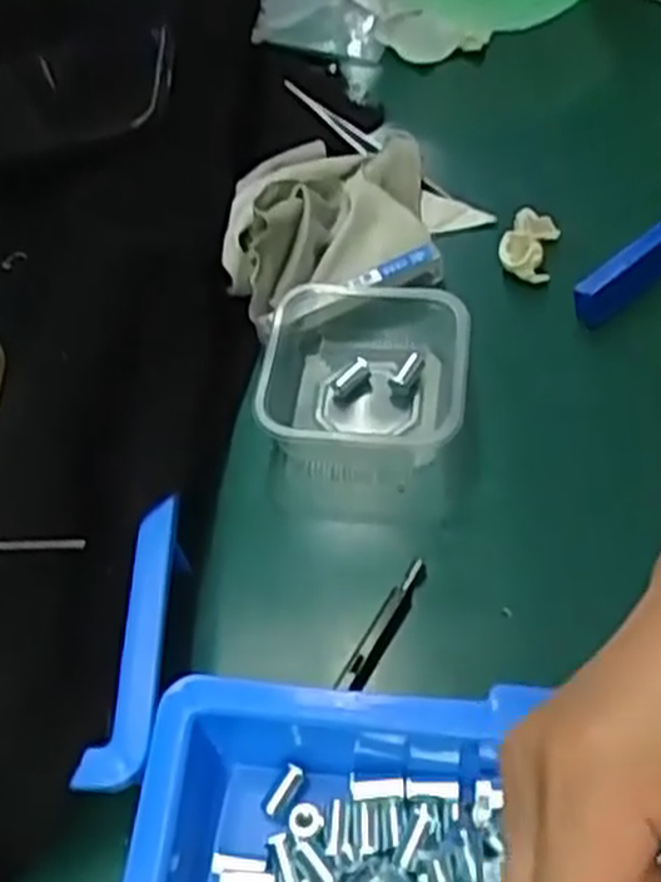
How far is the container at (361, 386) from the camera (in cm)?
40.5
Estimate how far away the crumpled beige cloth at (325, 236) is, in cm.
45.2
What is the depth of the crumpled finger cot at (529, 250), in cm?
45.3
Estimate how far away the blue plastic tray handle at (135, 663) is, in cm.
31.8
